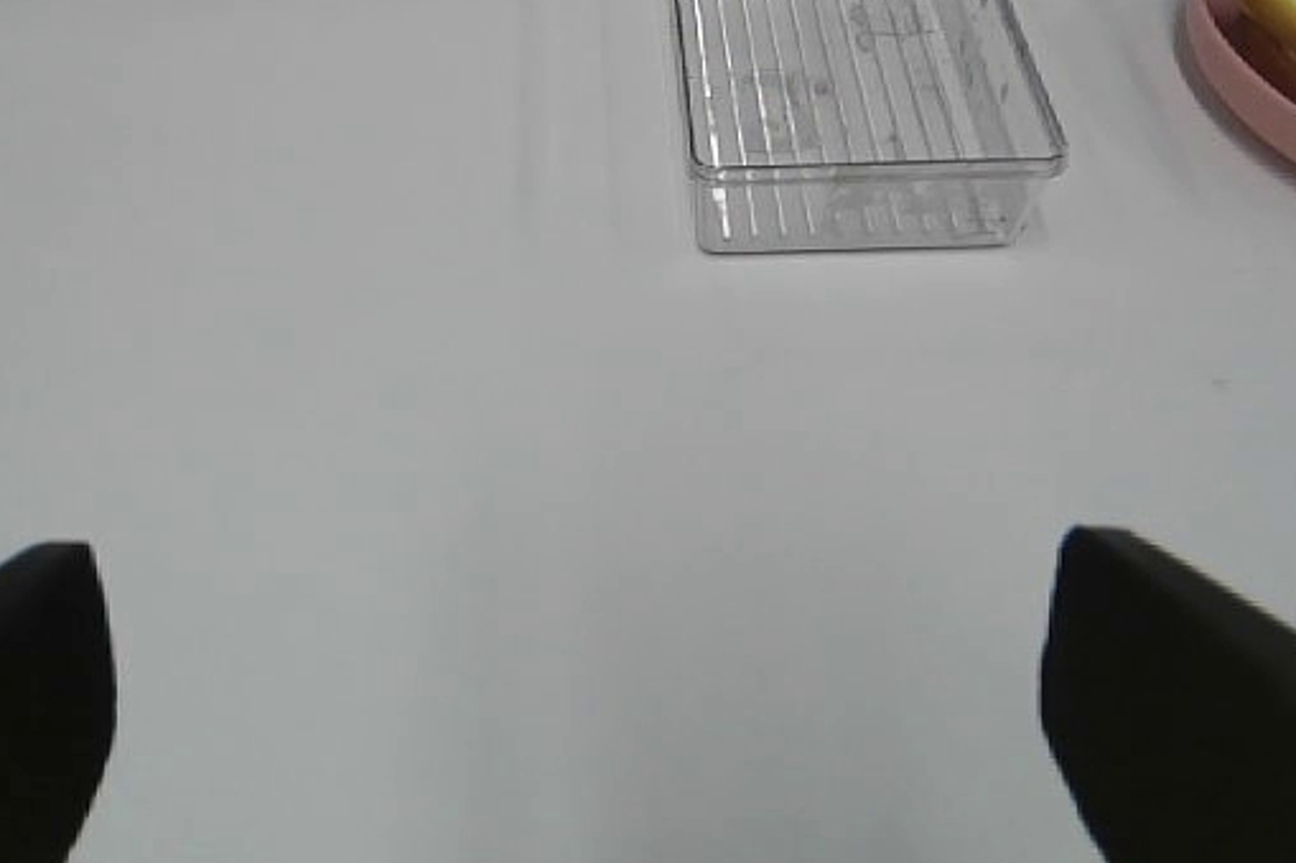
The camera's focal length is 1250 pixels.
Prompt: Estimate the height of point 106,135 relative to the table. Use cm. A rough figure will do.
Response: About 0 centimetres.

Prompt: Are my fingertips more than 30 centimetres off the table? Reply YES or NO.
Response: NO.

